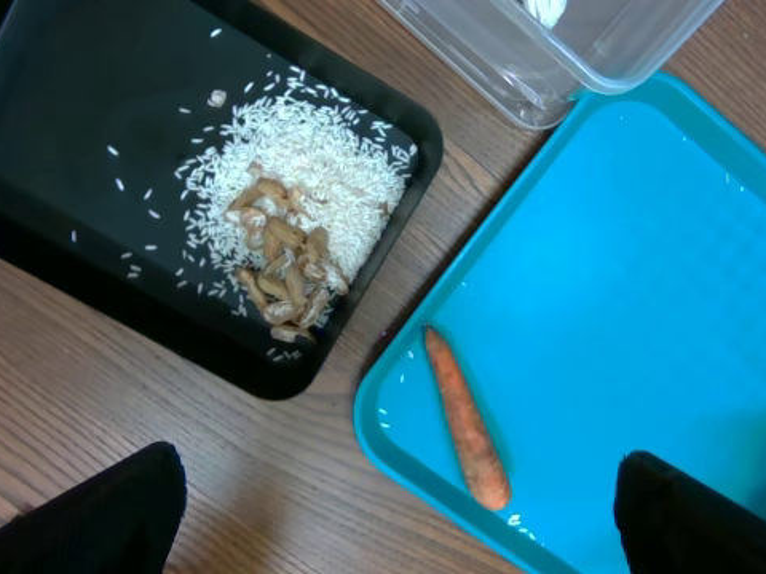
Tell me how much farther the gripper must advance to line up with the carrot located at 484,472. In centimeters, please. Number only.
16.8
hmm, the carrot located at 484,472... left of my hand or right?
right
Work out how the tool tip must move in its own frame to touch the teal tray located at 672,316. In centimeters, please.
right by 17.9 / down by 9.5 / forward by 22.9
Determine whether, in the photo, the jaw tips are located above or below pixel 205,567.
above
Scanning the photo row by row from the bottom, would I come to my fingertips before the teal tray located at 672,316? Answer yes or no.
yes
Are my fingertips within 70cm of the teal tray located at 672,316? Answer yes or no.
yes
